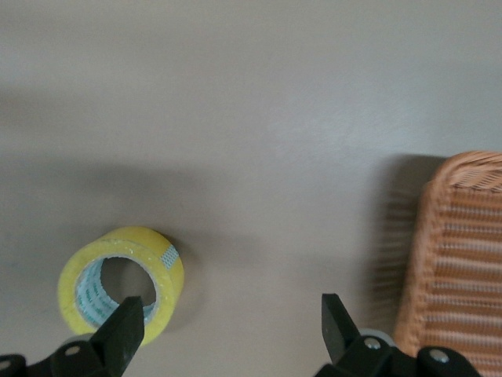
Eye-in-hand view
From the camera's view, which of right or left makes the statement 'the reddish-brown wicker at pixel (450, 308) lies to the ___ of the tape at pixel (86, 305)' true?
=> right
If a robot misplaced the reddish-brown wicker at pixel (450, 308) onto the tape at pixel (86, 305)'s location, which direction in the image fixes it, right or left?
=> right
